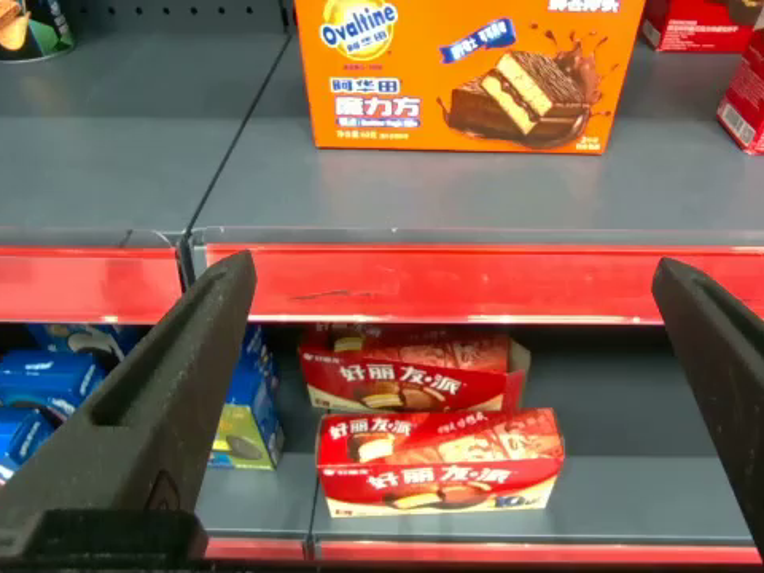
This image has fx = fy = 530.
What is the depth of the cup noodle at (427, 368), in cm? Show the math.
Physical size ~ 25.6 cm
Edge pixels: (301, 366), (527, 371)
Apparent size = sqrt((527 - 301)**2 + (371 - 366)**2) = 226 px
Distance = focal length * physical size / apparent size = 530 * 25.6 / 226 = 60.0 cm
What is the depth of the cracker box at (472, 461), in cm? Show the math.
Physical size ~ 23.4 cm
Edge pixels: (319, 466), (562, 459)
Apparent size = sqrt((562 - 319)**2 + (466 - 459)**2) = 243 px
Distance = focal length * physical size / apparent size = 530 * 23.4 / 243 = 51.0 cm
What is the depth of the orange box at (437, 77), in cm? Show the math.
Physical size ~ 17.6 cm
Edge pixels: (306, 77), (623, 77)
Apparent size = 623 - 306 = 317 px
Distance = focal length * physical size / apparent size = 530 * 17.6 / 317 = 29.4 cm
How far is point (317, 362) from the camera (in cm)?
59.6
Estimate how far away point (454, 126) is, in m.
0.311
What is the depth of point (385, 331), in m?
0.607
